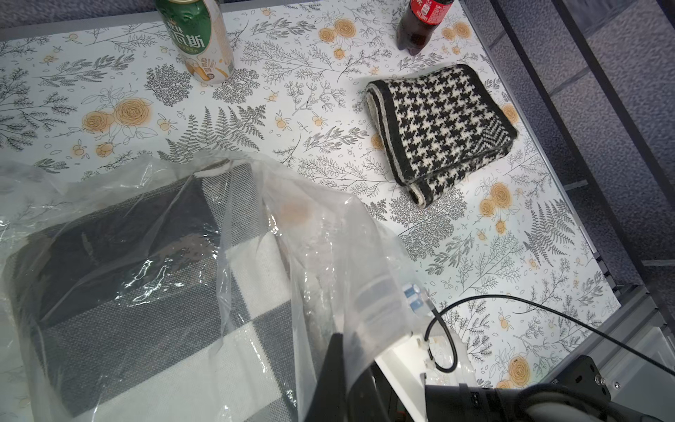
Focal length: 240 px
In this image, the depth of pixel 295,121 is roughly 37 cm.
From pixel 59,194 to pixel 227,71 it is 25 cm.
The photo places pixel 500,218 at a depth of 42 cm.
